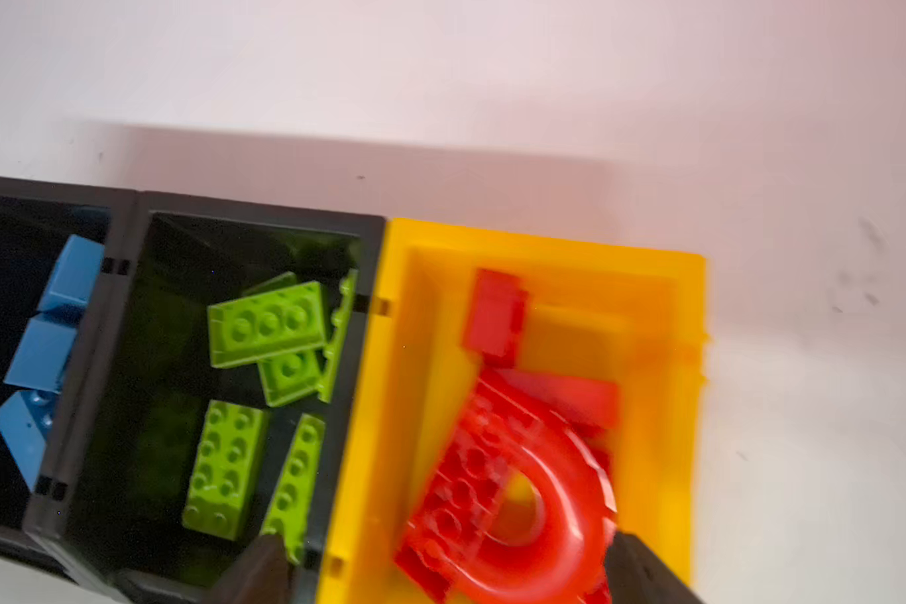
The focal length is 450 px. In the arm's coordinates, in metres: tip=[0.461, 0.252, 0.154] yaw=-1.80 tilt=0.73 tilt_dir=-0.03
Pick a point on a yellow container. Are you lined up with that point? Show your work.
Yellow container: pixel (618, 302)
Where the gripper would land, going straight down: (478, 491)
Gap right in the picture ≈ 0.061 m
Gap up in the picture ≈ 0.070 m
Picture right, in the arm's axes = (cos(yaw), sin(yaw)) = (cos(-1.80), sin(-1.80)) = (-0.227, -0.974)
Picture up, in the arm's axes = (-sin(yaw), cos(yaw)) = (0.974, -0.227)
Move = gap right × picture right + gap up × picture up = 0.061 × (-0.227, -0.974) + 0.070 × (0.974, -0.227) = (0.054, -0.075) m
New position = tip + move = (0.461, 0.252) + (0.054, -0.075) = (0.515, 0.177) m
Distance to move = √(0.054² + (-0.075)²) = 0.092 m
Lined up (within 0.02 m)? 0.092 ≥ 0.02, so no
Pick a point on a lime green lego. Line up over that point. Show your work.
Lime green lego: pixel (229, 451)
Where the gripper would land, going straight down: (478, 491)
Gap right in the picture ≈ -0.136 m
Gap up in the picture ≈ 0.014 m
Picture right, in the arm's axes = (cos(yaw), sin(yaw)) = (cos(-1.80), sin(-1.80)) = (-0.227, -0.974)
Picture up, in the arm's axes = (-sin(yaw), cos(yaw)) = (0.974, -0.227)
Move = gap right × picture right + gap up × picture up = -0.136 × (-0.227, -0.974) + 0.014 × (0.974, -0.227) = (0.045, 0.129) m
New position = tip + move = (0.461, 0.252) + (0.045, 0.129) = (0.506, 0.381) m
Distance to move = √(0.045² + 0.129²) = 0.137 m
Lined up before moving (within 0.02 m)? 0.137 ≥ 0.02, so no
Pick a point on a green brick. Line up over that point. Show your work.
Green brick: pixel (264, 325)
Where the gripper would land, going straight down: (478, 491)
Gap right in the picture ≈ -0.114 m
Gap up in the picture ≈ 0.075 m
Picture right, in the arm's axes = (cos(yaw), sin(yaw)) = (cos(-1.80), sin(-1.80)) = (-0.227, -0.974)
Picture up, in the arm's axes = (-sin(yaw), cos(yaw)) = (0.974, -0.227)
Move = gap right × picture right + gap up × picture up = -0.114 × (-0.227, -0.974) + 0.075 × (0.974, -0.227) = (0.099, 0.094) m
New position = tip + move = (0.461, 0.252) + (0.099, 0.094) = (0.560, 0.346) m
Distance to move = √(0.099² + 0.094²) = 0.137 m
Lined up before moving (within 0.02 m)? 0.137 ≥ 0.02, so no
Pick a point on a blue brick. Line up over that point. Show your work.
Blue brick: pixel (35, 371)
Where the gripper would land, going straight down: (478, 491)
Gap right in the picture ≈ -0.221 m
Gap up in the picture ≈ 0.052 m
Picture right, in the arm's axes = (cos(yaw), sin(yaw)) = (cos(-1.80), sin(-1.80)) = (-0.227, -0.974)
Picture up, in the arm's axes = (-sin(yaw), cos(yaw)) = (0.974, -0.227)
Move = gap right × picture right + gap up × picture up = -0.221 × (-0.227, -0.974) + 0.052 × (0.974, -0.227) = (0.101, 0.203) m
New position = tip + move = (0.461, 0.252) + (0.101, 0.203) = (0.562, 0.455) m
Distance to move = √(0.101² + 0.203²) = 0.227 m
Lined up before moving (within 0.02 m)? 0.227 ≥ 0.02, so no
